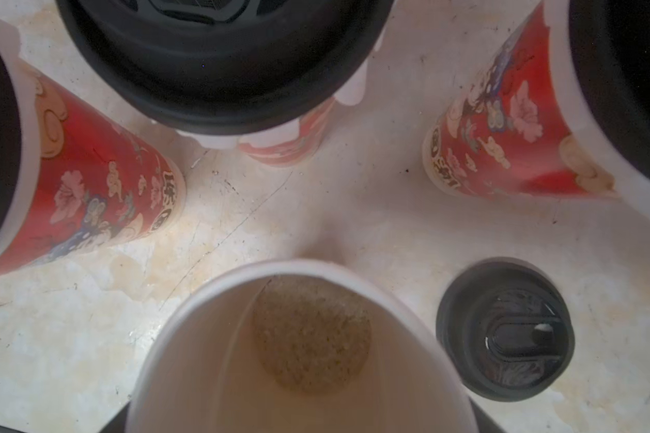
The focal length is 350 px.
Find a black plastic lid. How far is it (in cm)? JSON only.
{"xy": [227, 21], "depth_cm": 7.4}
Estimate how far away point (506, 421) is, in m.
0.249
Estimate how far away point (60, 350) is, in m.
0.261
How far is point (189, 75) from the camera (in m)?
0.079
